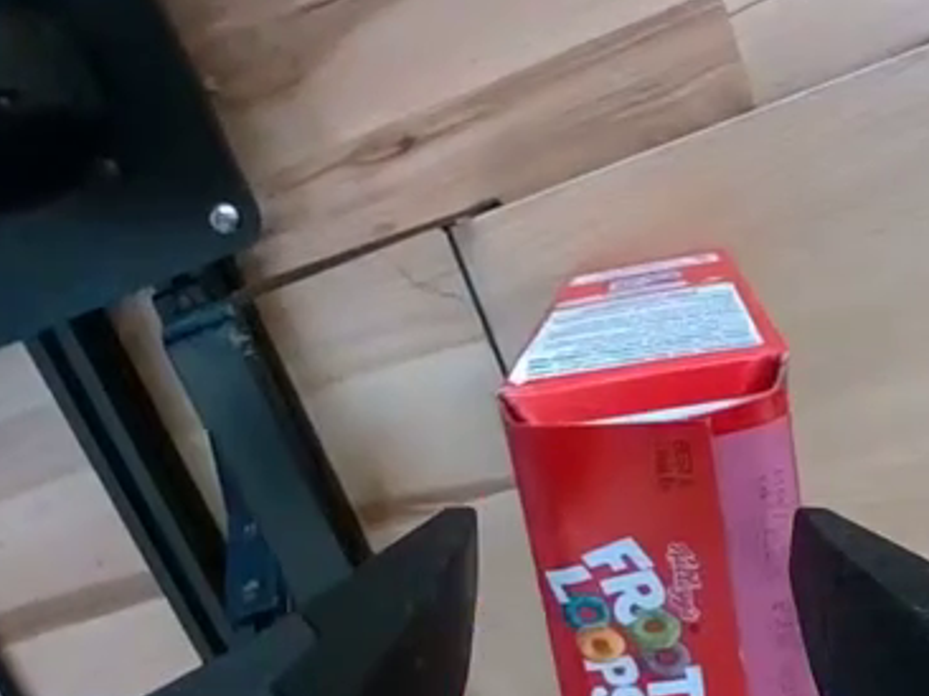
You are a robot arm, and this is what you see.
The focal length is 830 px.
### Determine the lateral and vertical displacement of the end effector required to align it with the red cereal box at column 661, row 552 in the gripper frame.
Right 0.1 inches, then down 0.1 inches

